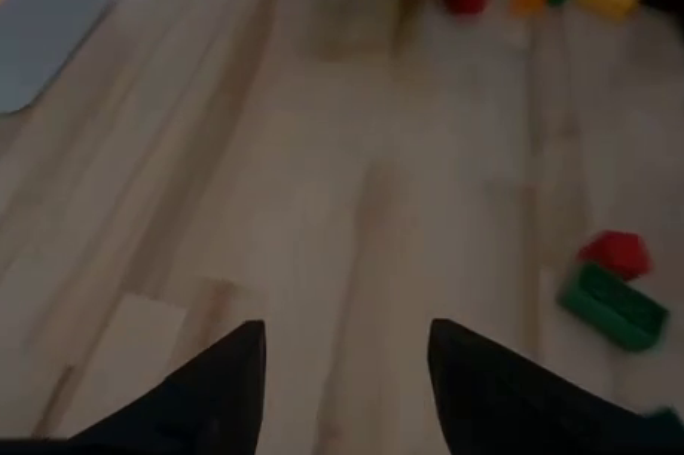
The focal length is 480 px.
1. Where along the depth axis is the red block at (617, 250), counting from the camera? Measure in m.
0.340
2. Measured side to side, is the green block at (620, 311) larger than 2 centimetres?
Yes
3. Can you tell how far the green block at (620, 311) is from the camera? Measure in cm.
32.2
